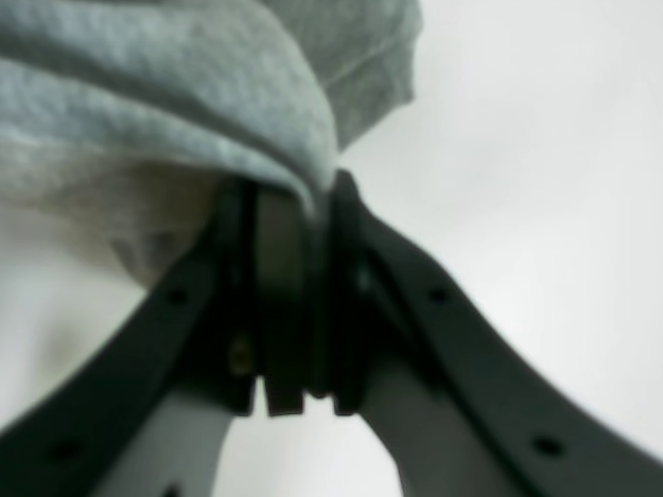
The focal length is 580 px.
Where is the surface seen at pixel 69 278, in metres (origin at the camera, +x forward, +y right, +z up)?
(0.179, -0.082, -0.009)

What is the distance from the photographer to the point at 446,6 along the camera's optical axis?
0.684 feet

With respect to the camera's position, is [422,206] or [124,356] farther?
[422,206]

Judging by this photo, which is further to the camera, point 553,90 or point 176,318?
point 553,90

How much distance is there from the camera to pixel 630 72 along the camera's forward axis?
0.761ft

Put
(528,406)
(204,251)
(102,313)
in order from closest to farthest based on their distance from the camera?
(528,406), (204,251), (102,313)

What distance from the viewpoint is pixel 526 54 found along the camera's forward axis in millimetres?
219

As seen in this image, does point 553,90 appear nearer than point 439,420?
No

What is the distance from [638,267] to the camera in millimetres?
240

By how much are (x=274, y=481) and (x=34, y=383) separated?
86 mm

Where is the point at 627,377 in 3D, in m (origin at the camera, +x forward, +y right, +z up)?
(0.243, 0.120, -0.053)

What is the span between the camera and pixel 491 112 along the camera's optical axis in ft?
0.710

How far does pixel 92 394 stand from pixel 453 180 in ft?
0.561

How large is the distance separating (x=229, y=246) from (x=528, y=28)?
0.172m

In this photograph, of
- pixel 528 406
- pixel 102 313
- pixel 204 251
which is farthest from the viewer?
pixel 102 313

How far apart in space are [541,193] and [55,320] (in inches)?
7.01

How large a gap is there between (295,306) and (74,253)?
11.3 centimetres

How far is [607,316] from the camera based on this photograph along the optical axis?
0.238 m

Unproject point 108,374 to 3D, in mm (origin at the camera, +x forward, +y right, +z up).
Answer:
(68, -27, -15)

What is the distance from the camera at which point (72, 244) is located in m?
0.178

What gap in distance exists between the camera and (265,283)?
0.303 ft

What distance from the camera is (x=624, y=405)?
0.799ft

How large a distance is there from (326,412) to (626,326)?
0.421 ft
